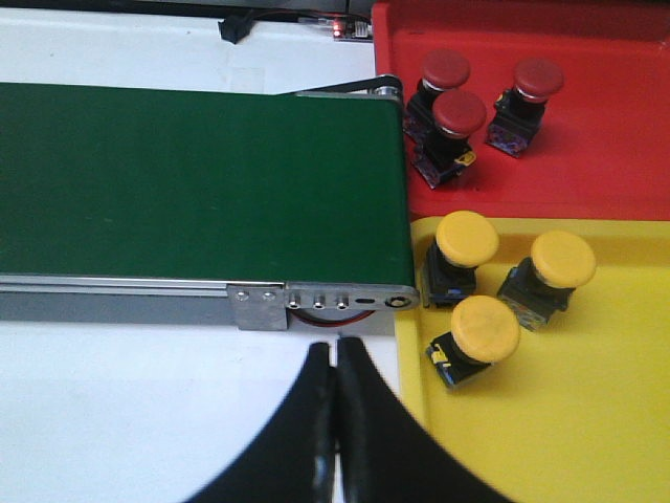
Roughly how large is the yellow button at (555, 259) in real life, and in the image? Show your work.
Real size ≈ 3.6 cm
Endpoints: (532, 259), (595, 259)
Size in the image = 595 - 532 = 63 px
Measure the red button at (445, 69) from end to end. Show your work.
Real size ≈ 3.5 cm
Endpoints: (422, 69), (469, 69)
Size in the image = 469 - 422 = 47 px
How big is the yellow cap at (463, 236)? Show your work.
Real size ≈ 3.7 cm
Endpoints: (444, 217), (487, 260)
Size in the image = √((487 - 444)² + (260 - 217)²) = 61 px
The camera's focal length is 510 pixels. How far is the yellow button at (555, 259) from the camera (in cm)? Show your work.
Distance = focal length · real size / size in the image = 510 · 3.6 / 63 = 29.1 cm
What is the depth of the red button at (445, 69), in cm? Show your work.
Distance = focal length · real size / size in the image = 510 · 3.5 / 47 = 38.0 cm
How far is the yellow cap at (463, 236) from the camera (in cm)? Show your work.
Distance = focal length · real size / size in the image = 510 · 3.7 / 61 = 30.9 cm
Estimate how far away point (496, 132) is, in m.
0.434
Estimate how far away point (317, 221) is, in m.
0.321
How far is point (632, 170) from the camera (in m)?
0.441
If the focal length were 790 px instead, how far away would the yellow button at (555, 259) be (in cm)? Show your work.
Distance = focal length · real size / size in the image = 790 · 3.6 / 63 = 45.1 cm
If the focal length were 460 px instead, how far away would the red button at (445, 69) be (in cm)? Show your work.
Distance = focal length · real size / size in the image = 460 · 3.5 / 47 = 34.3 cm
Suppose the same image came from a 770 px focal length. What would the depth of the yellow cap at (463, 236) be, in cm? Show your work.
Distance = focal length · real size / size in the image = 770 · 3.7 / 61 = 46.7 cm
